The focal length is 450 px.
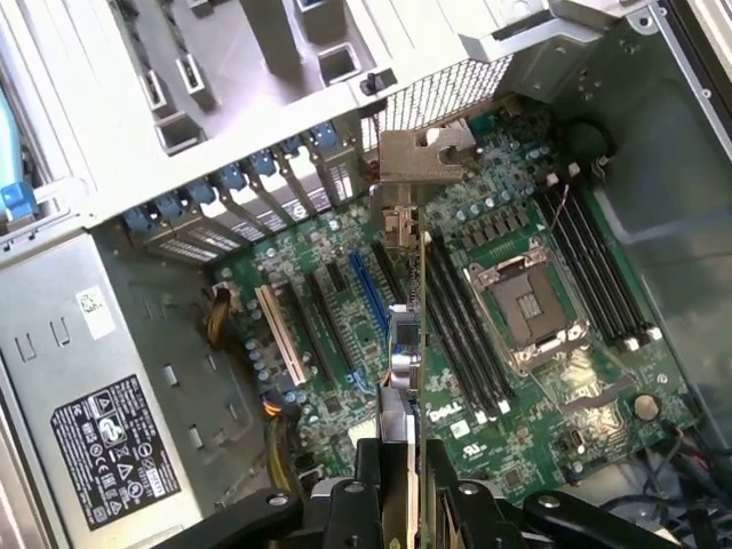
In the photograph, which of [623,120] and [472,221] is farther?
[472,221]

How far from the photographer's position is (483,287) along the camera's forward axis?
37.4 centimetres

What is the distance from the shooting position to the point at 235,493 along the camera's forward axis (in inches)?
10.56

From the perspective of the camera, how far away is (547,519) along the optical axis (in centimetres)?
8.6

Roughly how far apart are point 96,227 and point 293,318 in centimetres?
17.5

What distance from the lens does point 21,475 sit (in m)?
0.219

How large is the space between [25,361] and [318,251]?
0.216 m

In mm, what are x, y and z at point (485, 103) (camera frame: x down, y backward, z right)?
(-141, -359, 96)

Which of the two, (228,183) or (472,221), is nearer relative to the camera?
(228,183)

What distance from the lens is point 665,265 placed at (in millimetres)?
333

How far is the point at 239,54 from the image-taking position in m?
0.417

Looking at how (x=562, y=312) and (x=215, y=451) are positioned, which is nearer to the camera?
(x=215, y=451)

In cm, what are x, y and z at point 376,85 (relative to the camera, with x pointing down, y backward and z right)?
(-10.2, -23.6, 0.6)

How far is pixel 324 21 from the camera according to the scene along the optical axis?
0.400 meters

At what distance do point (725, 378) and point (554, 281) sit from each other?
0.133m

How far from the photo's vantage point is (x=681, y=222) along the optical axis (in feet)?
0.973

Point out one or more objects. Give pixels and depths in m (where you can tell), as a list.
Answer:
- power supply label (109, 440): 0.227 m
- gpu (403, 343)
- motherboard (486, 223): 0.380 m
- silver CPU socket (526, 303): 0.373 m

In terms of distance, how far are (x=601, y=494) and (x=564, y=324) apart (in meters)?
0.141
